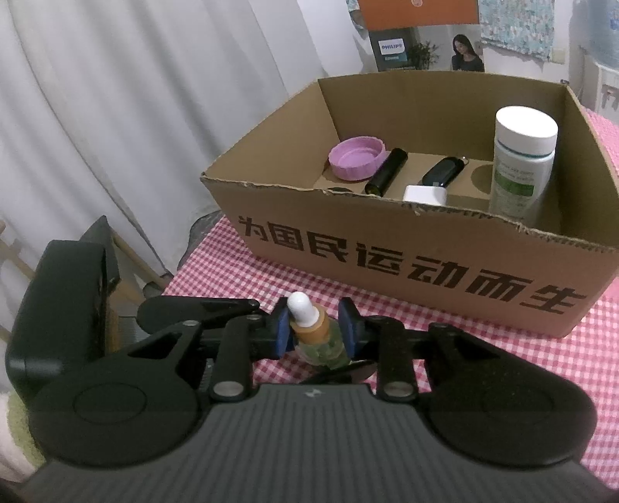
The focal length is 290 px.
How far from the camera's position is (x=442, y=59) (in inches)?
34.44

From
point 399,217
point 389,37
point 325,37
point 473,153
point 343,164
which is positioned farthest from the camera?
point 325,37

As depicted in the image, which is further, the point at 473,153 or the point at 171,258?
the point at 171,258

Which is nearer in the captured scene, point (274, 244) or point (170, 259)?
point (274, 244)

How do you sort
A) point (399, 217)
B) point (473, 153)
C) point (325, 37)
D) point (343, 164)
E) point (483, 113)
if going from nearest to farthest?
point (399, 217), point (483, 113), point (473, 153), point (343, 164), point (325, 37)

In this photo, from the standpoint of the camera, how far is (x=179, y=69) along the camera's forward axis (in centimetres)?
94.9

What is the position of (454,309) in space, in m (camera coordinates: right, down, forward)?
(0.104, 0.053, 0.191)

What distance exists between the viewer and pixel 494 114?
24.9 centimetres

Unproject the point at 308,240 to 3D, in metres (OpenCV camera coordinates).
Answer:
(-0.004, 0.002, 0.219)

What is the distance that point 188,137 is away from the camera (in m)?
1.106

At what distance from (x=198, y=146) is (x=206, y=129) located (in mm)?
86

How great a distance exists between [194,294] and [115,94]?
0.971 metres

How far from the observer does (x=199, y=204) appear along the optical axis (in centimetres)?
124.5

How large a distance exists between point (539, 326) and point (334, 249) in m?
0.165

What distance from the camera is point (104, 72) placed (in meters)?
0.712

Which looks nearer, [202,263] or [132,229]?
[202,263]

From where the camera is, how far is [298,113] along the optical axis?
1.055ft

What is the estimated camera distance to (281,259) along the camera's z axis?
277 mm

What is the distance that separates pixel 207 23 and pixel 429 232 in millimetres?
1357

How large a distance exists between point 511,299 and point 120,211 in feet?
3.762

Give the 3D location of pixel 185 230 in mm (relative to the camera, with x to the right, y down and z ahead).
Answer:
(-574, -35, 1196)

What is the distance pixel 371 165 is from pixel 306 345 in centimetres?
24.8

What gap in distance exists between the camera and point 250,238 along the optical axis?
10.92 inches
